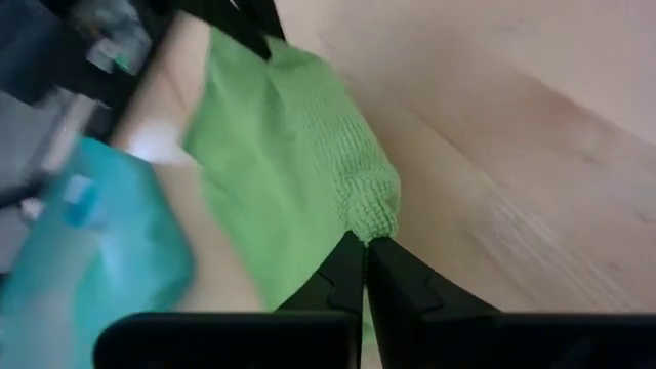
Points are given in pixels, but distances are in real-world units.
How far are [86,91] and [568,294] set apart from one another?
1.565ft

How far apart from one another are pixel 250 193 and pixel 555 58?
190mm

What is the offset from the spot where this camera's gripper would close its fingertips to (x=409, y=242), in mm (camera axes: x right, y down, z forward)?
(33, 11, 69)

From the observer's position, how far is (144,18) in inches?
15.09

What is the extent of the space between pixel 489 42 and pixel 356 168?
0.11 m

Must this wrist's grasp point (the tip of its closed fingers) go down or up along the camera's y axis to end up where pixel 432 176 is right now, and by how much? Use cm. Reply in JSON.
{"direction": "up", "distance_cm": 2.4}

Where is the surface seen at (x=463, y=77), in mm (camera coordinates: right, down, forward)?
(72, -58, 175)

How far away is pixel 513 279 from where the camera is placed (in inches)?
5.78

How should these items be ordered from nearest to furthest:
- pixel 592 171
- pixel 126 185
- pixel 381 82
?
pixel 592 171 < pixel 381 82 < pixel 126 185

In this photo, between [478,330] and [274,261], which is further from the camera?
[274,261]

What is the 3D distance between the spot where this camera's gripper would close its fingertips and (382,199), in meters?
0.02

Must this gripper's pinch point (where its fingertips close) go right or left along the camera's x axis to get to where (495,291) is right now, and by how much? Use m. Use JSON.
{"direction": "right", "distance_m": 0.066}

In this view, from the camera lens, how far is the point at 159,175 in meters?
0.35

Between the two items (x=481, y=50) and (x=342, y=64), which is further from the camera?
(x=342, y=64)

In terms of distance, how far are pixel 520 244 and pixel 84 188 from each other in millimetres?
377

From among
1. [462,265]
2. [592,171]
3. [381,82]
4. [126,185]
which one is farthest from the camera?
[126,185]

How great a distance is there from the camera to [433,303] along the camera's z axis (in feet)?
0.20

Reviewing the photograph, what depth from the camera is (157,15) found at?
373 mm

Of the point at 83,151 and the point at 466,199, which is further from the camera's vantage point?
the point at 83,151

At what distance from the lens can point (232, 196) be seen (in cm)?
24.6

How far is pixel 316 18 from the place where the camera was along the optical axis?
0.25 metres

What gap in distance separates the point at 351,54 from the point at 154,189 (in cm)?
22.6

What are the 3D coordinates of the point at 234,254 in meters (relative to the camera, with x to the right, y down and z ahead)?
(-0.073, 0.053, 0.258)

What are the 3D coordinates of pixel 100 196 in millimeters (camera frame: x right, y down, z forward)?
(-217, 9, 315)

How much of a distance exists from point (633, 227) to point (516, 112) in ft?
0.22

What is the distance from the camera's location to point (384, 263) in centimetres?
7.9

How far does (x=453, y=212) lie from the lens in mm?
167
